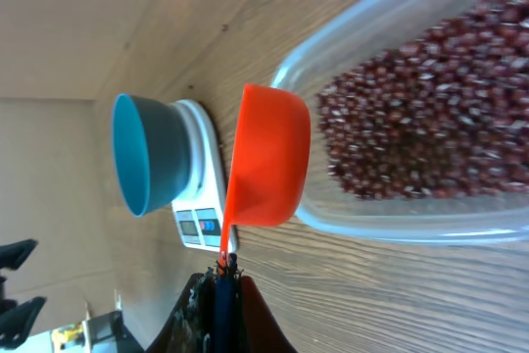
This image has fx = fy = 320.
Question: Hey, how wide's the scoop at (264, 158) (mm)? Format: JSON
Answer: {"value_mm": 31}

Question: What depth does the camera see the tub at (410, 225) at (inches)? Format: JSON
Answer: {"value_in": 5.7}

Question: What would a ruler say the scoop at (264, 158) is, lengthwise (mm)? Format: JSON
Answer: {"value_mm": 58}

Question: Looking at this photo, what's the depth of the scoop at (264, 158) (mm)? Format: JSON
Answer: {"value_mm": 121}

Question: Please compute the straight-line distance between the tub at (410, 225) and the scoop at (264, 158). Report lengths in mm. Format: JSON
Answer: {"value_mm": 80}

